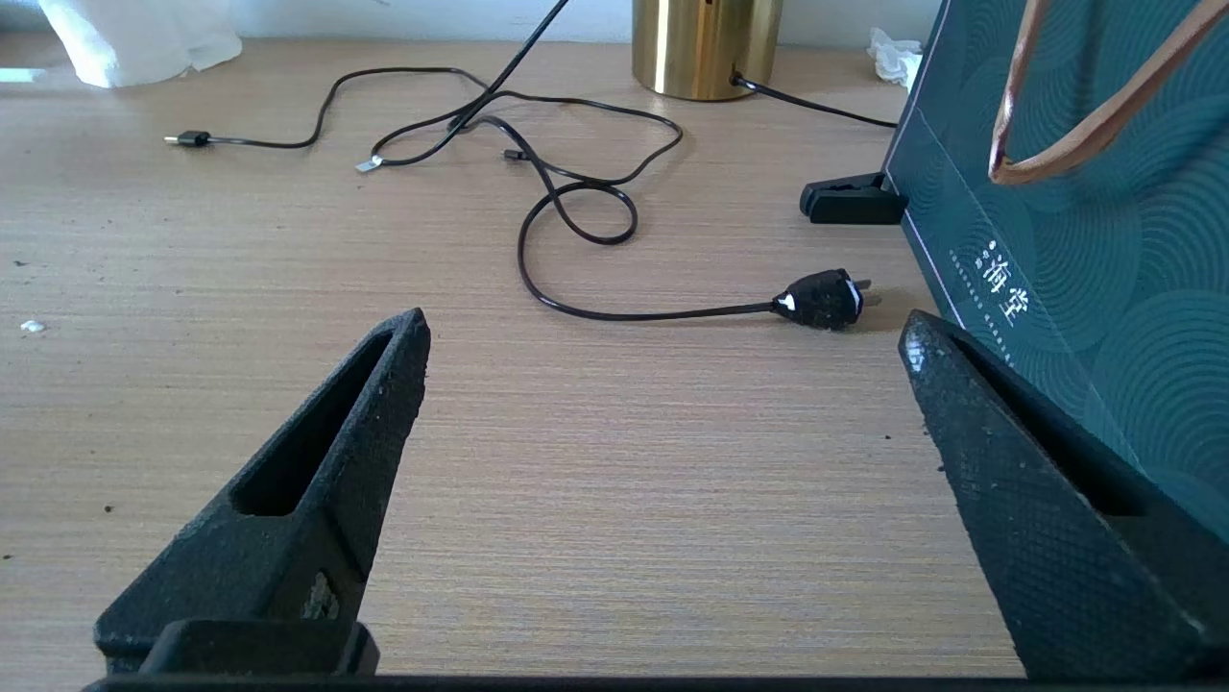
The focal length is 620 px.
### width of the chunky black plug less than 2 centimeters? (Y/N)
N

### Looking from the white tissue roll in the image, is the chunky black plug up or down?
Down

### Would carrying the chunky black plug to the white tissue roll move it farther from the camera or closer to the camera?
Farther

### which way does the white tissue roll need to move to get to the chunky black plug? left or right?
Right

